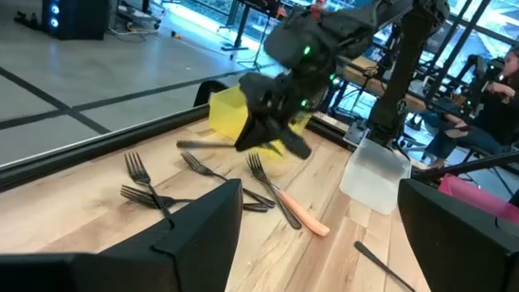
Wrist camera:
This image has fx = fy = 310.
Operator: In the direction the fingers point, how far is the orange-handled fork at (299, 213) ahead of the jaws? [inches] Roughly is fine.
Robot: 13 in
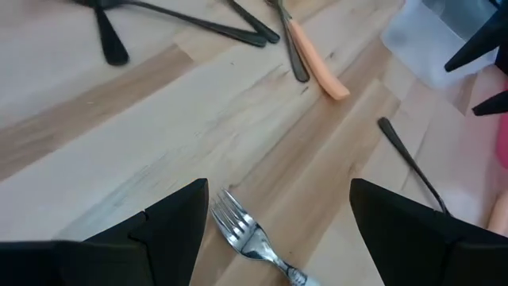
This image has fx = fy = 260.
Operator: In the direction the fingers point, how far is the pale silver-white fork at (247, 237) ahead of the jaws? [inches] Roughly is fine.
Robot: 2 in
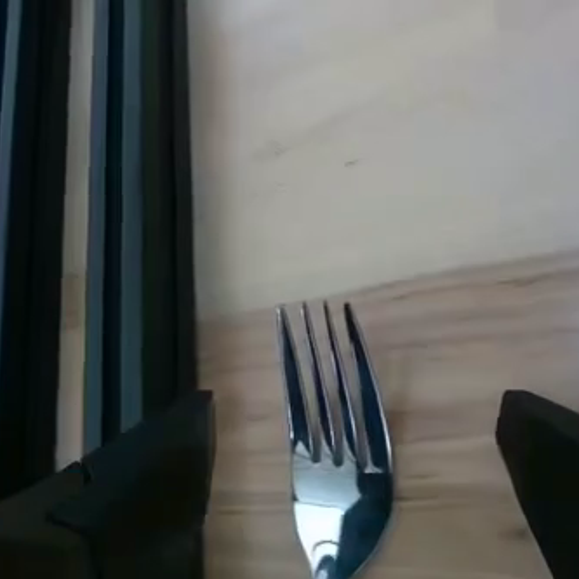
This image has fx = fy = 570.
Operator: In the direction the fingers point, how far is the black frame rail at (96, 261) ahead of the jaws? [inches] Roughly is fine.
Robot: 2 in
